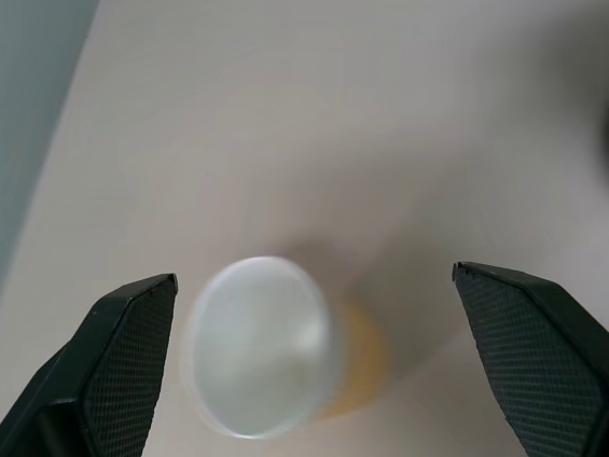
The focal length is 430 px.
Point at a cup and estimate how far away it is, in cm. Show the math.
Location: (277, 360)
Endpoints: (249, 259), (304, 423)
Span in pixels = √((304 − 249)² + (423 − 259)²) = 173 px
Actual span ≈ 7.2 cm
Depth = focal length × actual span / span in pixels = 430 × 7.2 / 173 = 17.9 cm
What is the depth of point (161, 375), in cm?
9.2
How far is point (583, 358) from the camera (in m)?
0.062
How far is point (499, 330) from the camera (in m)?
0.085
